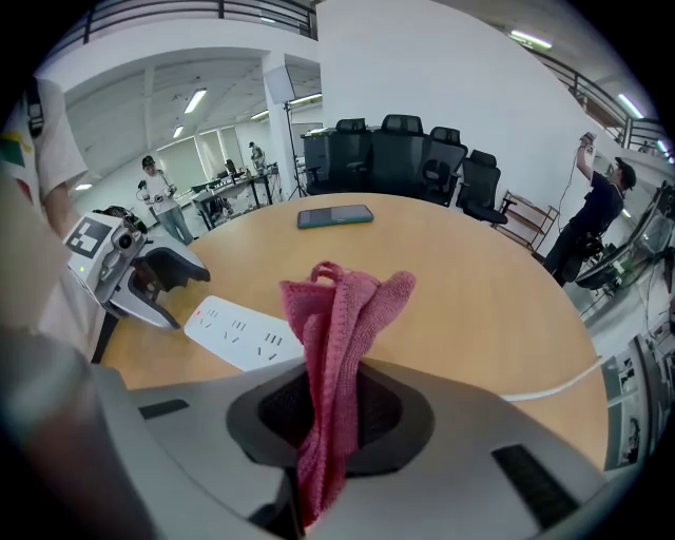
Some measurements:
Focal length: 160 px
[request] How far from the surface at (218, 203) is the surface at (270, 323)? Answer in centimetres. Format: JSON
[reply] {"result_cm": 340.6}
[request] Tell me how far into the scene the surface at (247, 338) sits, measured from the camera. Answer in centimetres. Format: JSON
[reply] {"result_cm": 15.8}
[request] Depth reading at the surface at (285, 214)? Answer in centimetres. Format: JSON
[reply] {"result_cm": 39.3}
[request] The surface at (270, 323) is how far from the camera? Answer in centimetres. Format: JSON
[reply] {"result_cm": 17.2}
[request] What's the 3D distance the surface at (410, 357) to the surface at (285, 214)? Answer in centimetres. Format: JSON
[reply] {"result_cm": 40.4}
